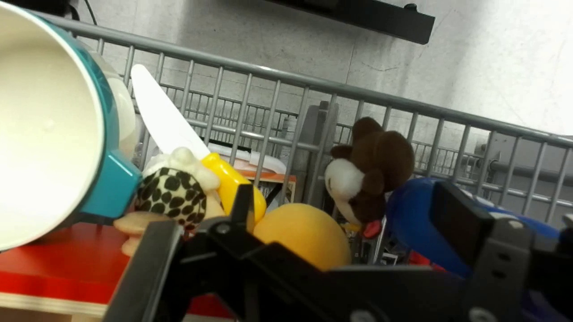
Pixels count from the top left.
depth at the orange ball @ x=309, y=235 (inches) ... 7.6
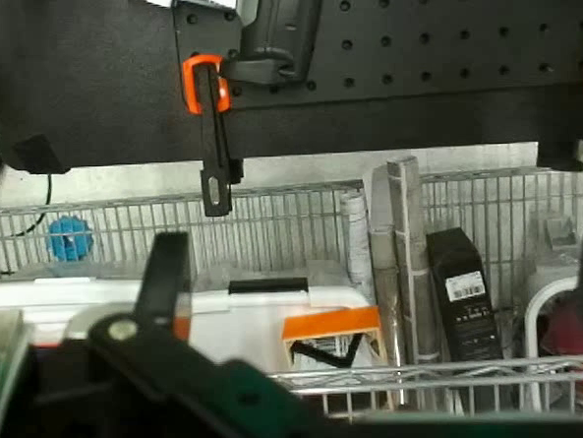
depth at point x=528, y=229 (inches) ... 47.7
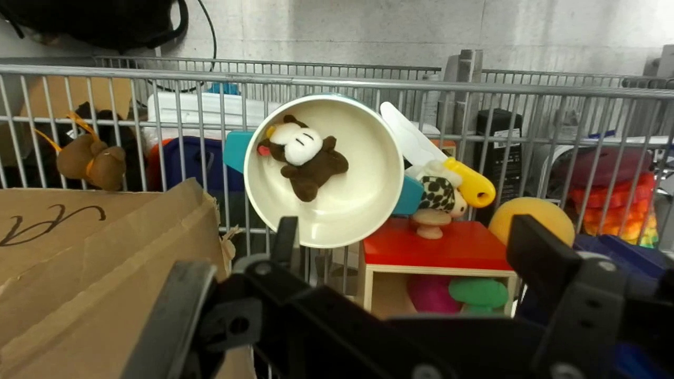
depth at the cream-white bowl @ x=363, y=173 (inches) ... 13.4
